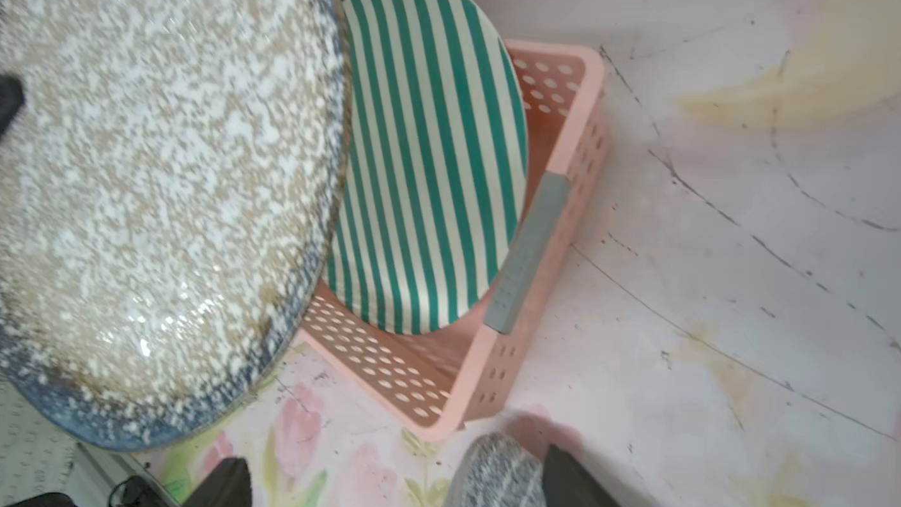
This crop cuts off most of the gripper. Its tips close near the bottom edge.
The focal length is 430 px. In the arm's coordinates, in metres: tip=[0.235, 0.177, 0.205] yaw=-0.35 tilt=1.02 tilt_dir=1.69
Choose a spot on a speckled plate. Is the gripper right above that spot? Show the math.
Speckled plate: pixel (142, 217)
Where the gripper would land: (599, 450)
Offset right in the picture ~ -0.142 m
Offset up in the picture ~ 0.094 m
Picture right, in the arm's axes = (cos(yaw), sin(yaw)) = (cos(-0.35), sin(-0.35)) = (0.939, -0.343)
Picture up, in the arm's axes = (-sin(yaw), cos(yaw)) = (0.343, 0.939)
Move = offset right * picture right + offset up * picture up = -0.142 * (0.939, -0.343) + 0.094 * (0.343, 0.939) = (-0.101, 0.137) m
Target = tip + move = (0.235, 0.177) + (-0.101, 0.137) = (0.134, 0.314) m
Length of the move = sqrt((-0.101)**2 + 0.137**2) = 0.170 m
Lined up (within 0.02 m)? 0.170 >= 0.02, so no
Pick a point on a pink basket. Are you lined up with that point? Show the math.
Pink basket: pixel (441, 377)
Where the gripper would land: (599, 450)
Offset right in the picture ~ -0.099 m
Offset up in the picture ~ 0.041 m
Picture right, in the arm's axes = (cos(yaw), sin(yaw)) = (cos(-0.35), sin(-0.35)) = (0.939, -0.343)
Picture up, in the arm's axes = (-sin(yaw), cos(yaw)) = (0.343, 0.939)
Move = offset right * picture right + offset up * picture up = -0.099 * (0.939, -0.343) + 0.041 * (0.343, 0.939) = (-0.079, 0.072) m
Target = tip + move = (0.235, 0.177) + (-0.079, 0.072) = (0.156, 0.249) m
Length of the move = sqrt((-0.079)**2 + 0.072**2) = 0.107 m
Lined up (within 0.02 m)? 0.107 >= 0.02, so no
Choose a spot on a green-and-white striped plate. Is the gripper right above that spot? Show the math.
Green-and-white striped plate: pixel (432, 206)
Where the gripper would land: (599, 450)
Offset right in the picture ~ -0.079 m
Offset up in the picture ~ 0.148 m
Picture right, in the arm's axes = (cos(yaw), sin(yaw)) = (cos(-0.35), sin(-0.35)) = (0.939, -0.343)
Picture up, in the arm's axes = (-sin(yaw), cos(yaw)) = (0.343, 0.939)
Move = offset right * picture right + offset up * picture up = -0.079 * (0.939, -0.343) + 0.148 * (0.343, 0.939) = (-0.023, 0.166) m
Target = tip + move = (0.235, 0.177) + (-0.023, 0.166) = (0.212, 0.343) m
Length of the move = sqrt((-0.023)**2 + 0.166**2) = 0.168 m
Lined up (within 0.02 m)? 0.168 >= 0.02, so no
